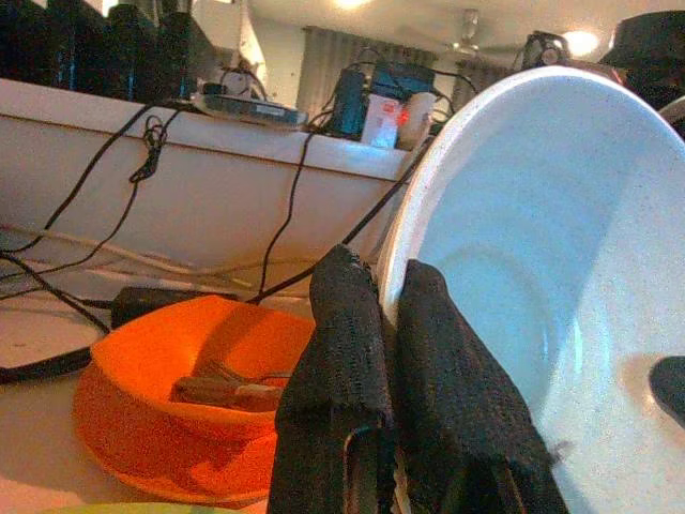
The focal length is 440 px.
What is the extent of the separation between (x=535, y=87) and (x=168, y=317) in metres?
0.369

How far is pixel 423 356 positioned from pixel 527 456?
0.75 inches

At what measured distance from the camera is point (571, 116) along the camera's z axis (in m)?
0.125

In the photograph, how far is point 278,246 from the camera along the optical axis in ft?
1.719

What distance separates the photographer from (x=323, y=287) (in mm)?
81

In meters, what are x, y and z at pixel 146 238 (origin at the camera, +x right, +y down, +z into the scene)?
(-0.240, -0.029, 0.511)

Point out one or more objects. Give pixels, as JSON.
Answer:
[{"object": "orange bowl", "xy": [176, 412]}]

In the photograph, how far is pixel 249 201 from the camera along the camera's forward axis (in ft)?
1.670

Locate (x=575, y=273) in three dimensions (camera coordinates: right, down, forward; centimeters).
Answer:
(8.6, 0.4, 16.3)

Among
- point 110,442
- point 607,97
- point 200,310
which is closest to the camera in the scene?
point 607,97

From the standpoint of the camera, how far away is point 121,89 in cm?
51.1

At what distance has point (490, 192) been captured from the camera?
0.142 meters

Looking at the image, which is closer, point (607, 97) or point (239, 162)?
point (607, 97)

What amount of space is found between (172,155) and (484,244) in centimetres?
43.3

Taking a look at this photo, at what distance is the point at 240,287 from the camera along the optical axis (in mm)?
526

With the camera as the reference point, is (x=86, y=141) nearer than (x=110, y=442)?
No

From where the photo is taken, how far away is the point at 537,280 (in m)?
0.162

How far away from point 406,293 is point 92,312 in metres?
0.513
